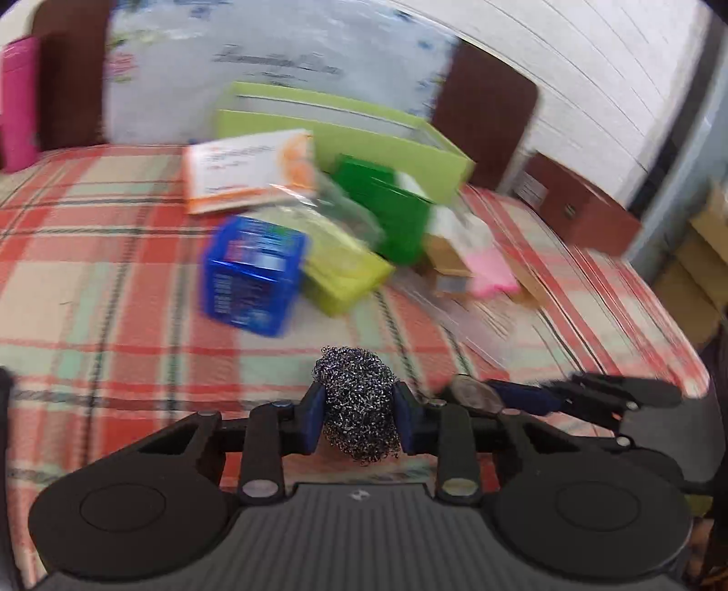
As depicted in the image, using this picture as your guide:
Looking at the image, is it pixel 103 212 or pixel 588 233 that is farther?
pixel 588 233

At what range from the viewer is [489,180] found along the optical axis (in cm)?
57.7

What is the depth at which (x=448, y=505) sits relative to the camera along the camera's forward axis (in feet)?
0.182

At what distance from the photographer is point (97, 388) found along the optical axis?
0.477 ft

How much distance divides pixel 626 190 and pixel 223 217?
1.033 m

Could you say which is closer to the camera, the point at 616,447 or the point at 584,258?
the point at 616,447

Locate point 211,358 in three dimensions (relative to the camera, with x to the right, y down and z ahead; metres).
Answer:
(-0.089, 0.031, 0.189)

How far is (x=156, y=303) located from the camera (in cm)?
20.1

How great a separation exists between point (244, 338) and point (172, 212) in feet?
0.514

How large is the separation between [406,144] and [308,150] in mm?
106

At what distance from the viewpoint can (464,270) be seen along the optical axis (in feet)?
0.857

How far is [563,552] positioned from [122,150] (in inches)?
20.23

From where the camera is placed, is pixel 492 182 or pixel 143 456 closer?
pixel 143 456

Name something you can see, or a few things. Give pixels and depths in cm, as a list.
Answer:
- steel wool scourer [356, 400]: 13.8 cm

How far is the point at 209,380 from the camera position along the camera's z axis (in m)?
0.178

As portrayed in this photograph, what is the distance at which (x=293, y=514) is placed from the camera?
52 millimetres

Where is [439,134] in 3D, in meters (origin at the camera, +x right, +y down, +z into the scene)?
(0.107, -0.232, 0.403)

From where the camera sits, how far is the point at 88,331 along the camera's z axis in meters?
0.166
